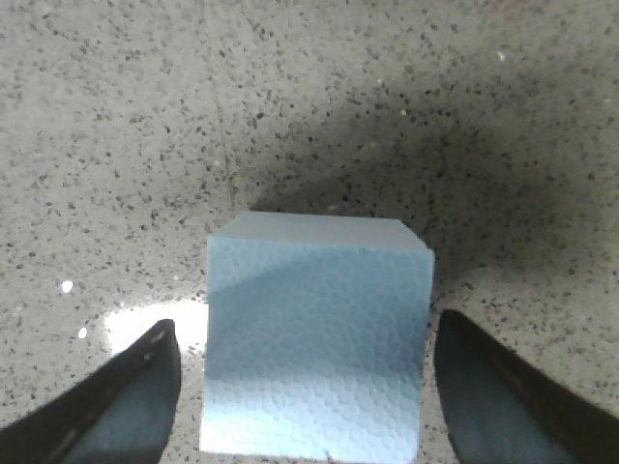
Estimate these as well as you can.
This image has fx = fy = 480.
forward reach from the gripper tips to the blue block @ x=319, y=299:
15 mm
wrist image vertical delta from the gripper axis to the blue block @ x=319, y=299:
6 mm up
